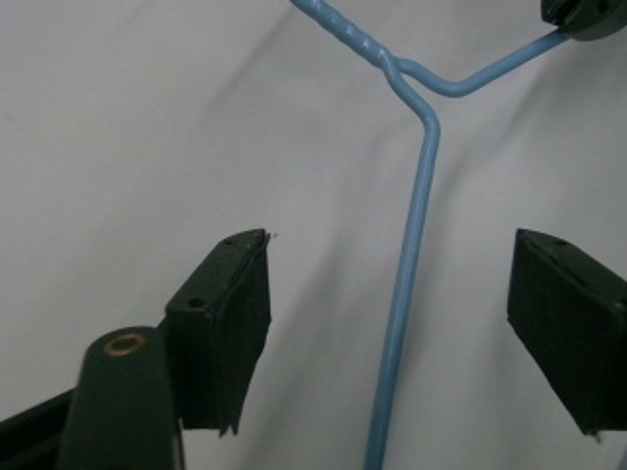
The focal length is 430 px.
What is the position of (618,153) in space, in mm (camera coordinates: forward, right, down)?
(136, 104, -28)

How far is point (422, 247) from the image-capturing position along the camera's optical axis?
13.4cm

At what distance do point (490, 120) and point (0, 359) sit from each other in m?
0.18

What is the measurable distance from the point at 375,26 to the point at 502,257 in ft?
0.33

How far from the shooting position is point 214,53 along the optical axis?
0.548 ft

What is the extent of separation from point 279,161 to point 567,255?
0.320ft

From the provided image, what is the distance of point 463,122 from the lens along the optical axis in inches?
5.76

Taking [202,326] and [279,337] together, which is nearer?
[202,326]

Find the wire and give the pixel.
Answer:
(416,204)

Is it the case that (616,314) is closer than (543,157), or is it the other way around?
(616,314)

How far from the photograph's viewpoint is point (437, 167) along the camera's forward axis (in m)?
0.14

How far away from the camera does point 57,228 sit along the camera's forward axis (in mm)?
149

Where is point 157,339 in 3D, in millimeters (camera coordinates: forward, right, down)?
(68, -24, 16)

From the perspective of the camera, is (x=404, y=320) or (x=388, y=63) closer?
(x=404, y=320)

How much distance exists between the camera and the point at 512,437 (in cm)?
11.4

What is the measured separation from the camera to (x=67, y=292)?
0.465 ft

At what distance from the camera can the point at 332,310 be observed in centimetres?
13.1
